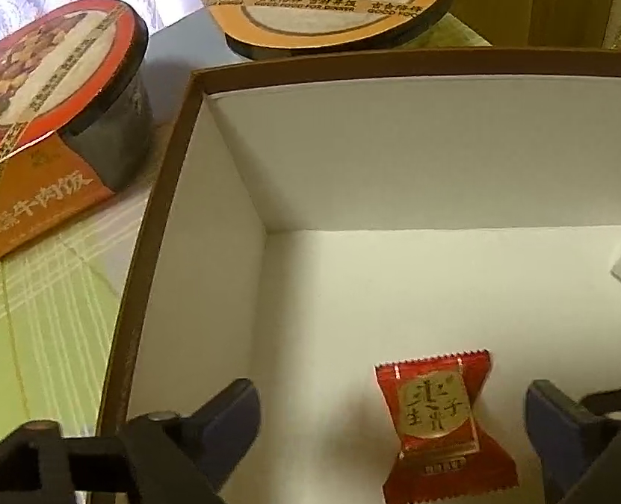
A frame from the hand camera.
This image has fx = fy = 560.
Give the pixel coordinates of a red-lidded meal bowl.
Answer:
(24, 107)
How far away does the spot at (548, 366) sit from the point where this was shot? Give it in cm. Roughly is fine.
Answer:
around 24 cm
